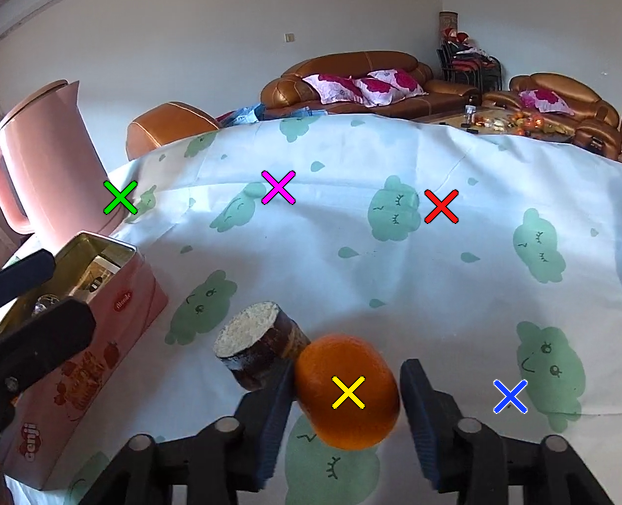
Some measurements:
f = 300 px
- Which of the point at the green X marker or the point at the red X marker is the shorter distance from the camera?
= point at the red X marker
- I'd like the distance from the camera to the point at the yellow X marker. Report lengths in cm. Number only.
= 9.2
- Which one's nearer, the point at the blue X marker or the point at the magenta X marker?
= point at the blue X marker
